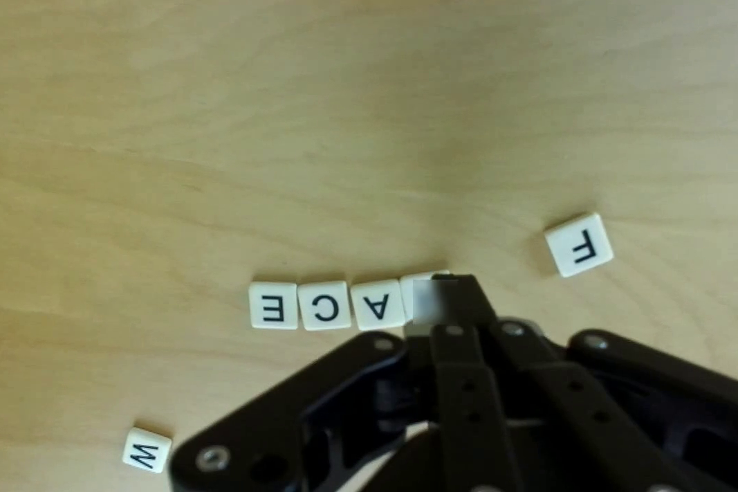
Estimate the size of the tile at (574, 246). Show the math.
Actual size ≈ 1.9 cm
Edges: (553, 255), (606, 235)
Size in the image = √((606 - 553)² + (255 - 235)²) = 57 px
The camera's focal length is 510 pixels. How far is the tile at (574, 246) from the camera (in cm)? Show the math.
Depth = focal length · actual size / size in the image = 510 · 1.9 / 57 = 17.0 cm
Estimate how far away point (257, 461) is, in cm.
8.5
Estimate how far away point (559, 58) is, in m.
0.16
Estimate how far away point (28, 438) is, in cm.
23.6
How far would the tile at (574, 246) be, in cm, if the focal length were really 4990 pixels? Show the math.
Depth = focal length · actual size / size in the image = 4990 · 1.9 / 57 = 166.3 cm
